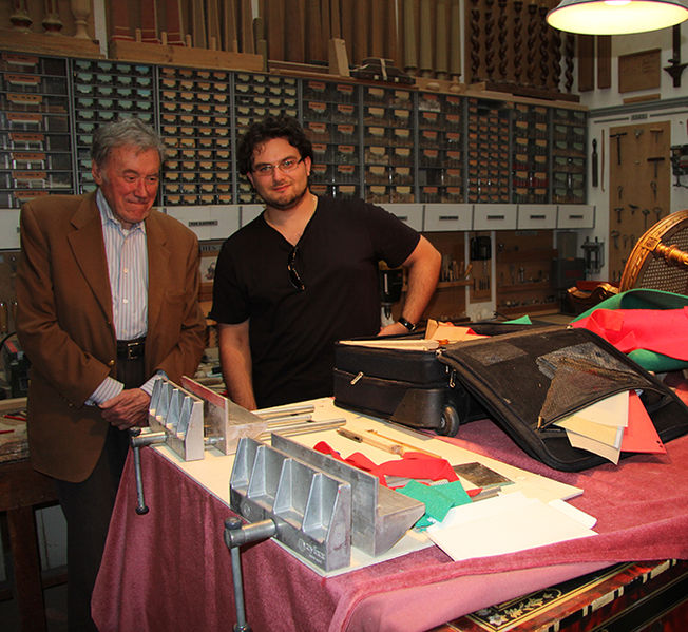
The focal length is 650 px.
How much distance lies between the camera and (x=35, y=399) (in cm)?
186

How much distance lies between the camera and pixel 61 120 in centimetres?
314

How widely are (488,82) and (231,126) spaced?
2083mm

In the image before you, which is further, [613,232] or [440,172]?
[613,232]

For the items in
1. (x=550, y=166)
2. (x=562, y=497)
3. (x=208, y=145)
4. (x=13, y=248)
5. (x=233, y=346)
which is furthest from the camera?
(x=550, y=166)

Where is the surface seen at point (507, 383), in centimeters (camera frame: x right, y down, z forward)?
(29, 12, 117)

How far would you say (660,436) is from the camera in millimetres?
1229

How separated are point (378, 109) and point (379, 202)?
1.90ft

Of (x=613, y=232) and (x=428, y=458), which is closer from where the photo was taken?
(x=428, y=458)

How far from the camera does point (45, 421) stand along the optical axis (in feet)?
6.02

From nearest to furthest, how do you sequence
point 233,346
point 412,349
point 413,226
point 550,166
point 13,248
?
point 412,349
point 233,346
point 13,248
point 413,226
point 550,166

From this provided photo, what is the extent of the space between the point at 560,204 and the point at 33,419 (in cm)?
443

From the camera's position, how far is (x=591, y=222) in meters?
5.39

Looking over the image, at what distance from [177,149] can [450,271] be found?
218cm

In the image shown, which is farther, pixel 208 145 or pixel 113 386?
pixel 208 145

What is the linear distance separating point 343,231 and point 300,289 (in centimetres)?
25

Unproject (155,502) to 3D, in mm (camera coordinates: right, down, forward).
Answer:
(-373, 370, 1296)

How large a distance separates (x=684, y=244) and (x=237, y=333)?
136cm

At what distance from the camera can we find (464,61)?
195 inches

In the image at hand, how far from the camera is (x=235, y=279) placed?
2.08 m

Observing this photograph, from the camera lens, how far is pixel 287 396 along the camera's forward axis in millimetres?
2061

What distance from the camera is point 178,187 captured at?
3.49m

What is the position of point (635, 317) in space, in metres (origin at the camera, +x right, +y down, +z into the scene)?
(0.69, 0.00, 1.54)
